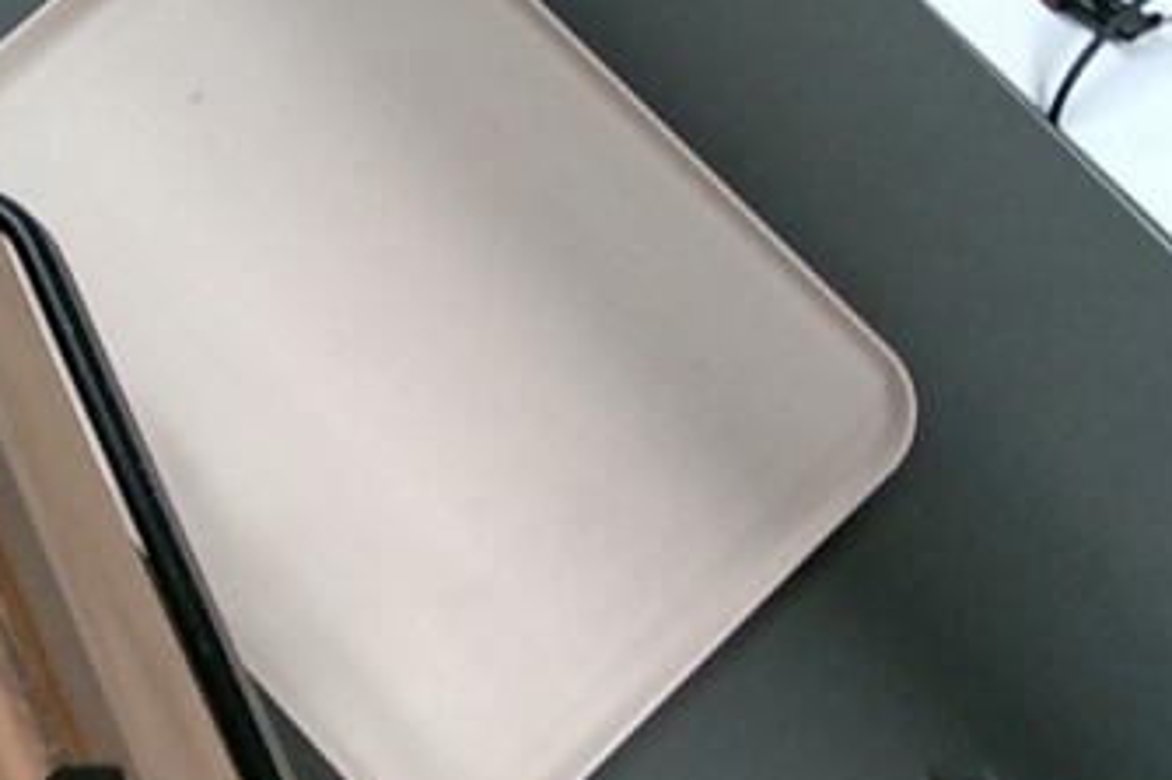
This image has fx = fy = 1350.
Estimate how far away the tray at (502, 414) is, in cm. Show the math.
Physical size ≈ 38.4 cm
Opposite edges: (52, 1), (705, 654)
Apparent size = √((705 - 52)² + (654 - 1)²) = 923 px
Distance = focal length × physical size / apparent size = 1350 × 38.4 / 923 = 56.2 cm
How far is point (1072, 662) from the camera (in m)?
0.535
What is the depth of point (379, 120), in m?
0.569
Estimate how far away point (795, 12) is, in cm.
58.1
